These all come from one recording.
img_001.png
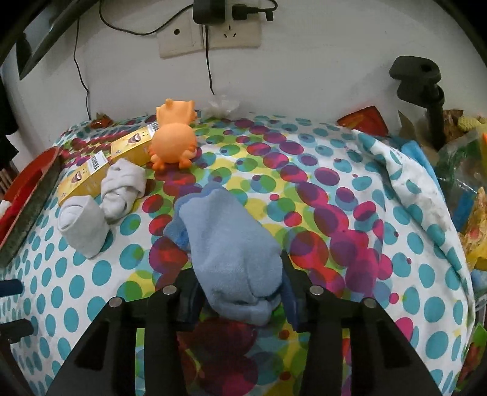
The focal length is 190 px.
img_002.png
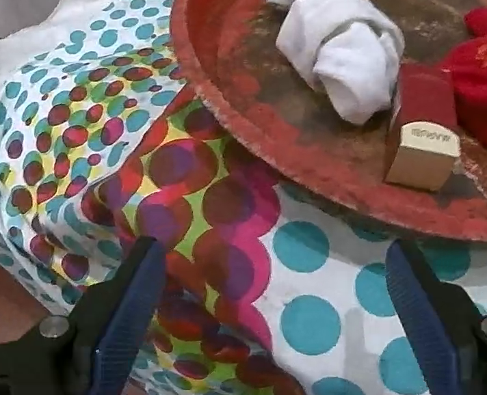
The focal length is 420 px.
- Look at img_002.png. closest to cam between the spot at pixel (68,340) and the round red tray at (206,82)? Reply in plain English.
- Looking at the spot at pixel (68,340) and the round red tray at (206,82), what sits nearer the lens is the spot at pixel (68,340).
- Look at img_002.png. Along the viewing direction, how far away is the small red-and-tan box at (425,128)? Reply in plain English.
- The camera is separated from the small red-and-tan box at (425,128) by 17.6 centimeters.
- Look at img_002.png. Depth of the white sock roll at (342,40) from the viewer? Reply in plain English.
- From the lens, the white sock roll at (342,40) is about 19.0 centimeters away.
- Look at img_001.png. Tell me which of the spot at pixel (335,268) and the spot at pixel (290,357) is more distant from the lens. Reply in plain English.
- Of the spot at pixel (335,268) and the spot at pixel (290,357), the more remote from the camera is the spot at pixel (335,268).
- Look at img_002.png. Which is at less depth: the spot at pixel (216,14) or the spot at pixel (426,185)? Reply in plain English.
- Between the spot at pixel (426,185) and the spot at pixel (216,14), the nearer to the camera turns out to be the spot at pixel (426,185).
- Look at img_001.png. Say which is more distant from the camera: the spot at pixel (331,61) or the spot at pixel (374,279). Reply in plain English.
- Out of the spot at pixel (331,61) and the spot at pixel (374,279), the one further from the camera is the spot at pixel (331,61).
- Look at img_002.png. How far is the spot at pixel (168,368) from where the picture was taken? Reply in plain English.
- Relative to the camera, the spot at pixel (168,368) sits at a depth of 26.0 centimeters.
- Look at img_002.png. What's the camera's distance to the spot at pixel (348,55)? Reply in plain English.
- The spot at pixel (348,55) sits 18.8 centimeters from the camera.
